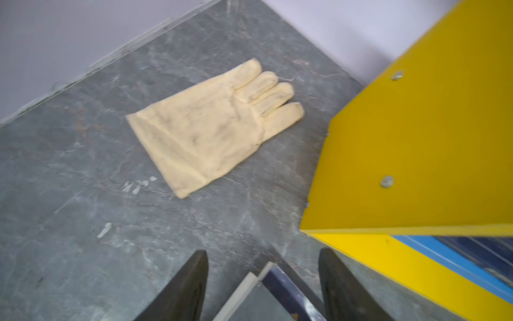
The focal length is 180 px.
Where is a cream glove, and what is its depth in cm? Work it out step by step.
Location: (211, 130)
Edges: (151, 159), (285, 82)
Span in pixels = sqrt((285 - 151)^2 + (159 - 82)^2) = 155 px
True span ≈ 24.4 cm
Distance = focal length * true span / span in pixels = 180 * 24.4 / 155 = 28.3 cm
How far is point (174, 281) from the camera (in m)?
0.071
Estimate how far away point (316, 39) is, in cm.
41.6
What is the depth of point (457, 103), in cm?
12.3
